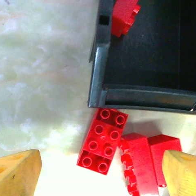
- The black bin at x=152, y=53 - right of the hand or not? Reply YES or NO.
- YES
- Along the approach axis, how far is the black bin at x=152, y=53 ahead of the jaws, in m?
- Approx. 0.12 meters
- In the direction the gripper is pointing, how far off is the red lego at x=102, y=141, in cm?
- Approx. 5 centimeters
